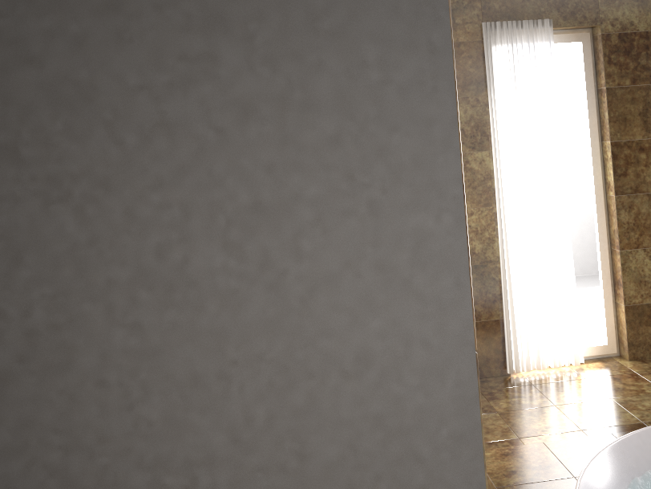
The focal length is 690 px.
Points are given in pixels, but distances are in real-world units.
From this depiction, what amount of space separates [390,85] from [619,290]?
4.57 metres

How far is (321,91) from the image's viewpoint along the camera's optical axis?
1.66ft

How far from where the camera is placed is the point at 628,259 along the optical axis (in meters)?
4.57

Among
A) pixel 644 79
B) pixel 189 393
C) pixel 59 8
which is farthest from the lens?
pixel 644 79

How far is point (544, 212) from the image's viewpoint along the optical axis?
14.6 ft

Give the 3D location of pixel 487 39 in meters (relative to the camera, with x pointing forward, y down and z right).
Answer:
(4.25, -1.29, 1.03)

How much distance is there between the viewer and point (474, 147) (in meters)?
4.38

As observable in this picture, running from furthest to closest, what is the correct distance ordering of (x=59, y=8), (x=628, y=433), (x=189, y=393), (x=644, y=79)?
(x=644, y=79)
(x=628, y=433)
(x=189, y=393)
(x=59, y=8)

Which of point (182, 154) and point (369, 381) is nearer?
point (182, 154)

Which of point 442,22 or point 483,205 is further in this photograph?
point 483,205

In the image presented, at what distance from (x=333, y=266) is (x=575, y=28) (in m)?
4.47

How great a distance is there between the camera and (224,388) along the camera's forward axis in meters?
0.53

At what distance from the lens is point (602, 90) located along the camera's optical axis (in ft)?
14.6

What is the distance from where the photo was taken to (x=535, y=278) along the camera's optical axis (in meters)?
4.49

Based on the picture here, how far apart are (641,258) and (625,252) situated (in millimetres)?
118

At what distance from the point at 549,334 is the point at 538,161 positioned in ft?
3.59

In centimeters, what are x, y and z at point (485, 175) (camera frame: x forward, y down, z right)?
(442, -44, 103)

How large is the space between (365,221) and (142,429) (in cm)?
22

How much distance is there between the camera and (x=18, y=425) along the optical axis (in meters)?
0.52

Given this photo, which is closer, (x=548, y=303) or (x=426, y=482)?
(x=426, y=482)

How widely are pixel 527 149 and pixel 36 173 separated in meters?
4.21

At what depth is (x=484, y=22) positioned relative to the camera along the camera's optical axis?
4.23m

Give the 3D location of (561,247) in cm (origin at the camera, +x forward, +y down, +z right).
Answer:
(452, 2, 153)
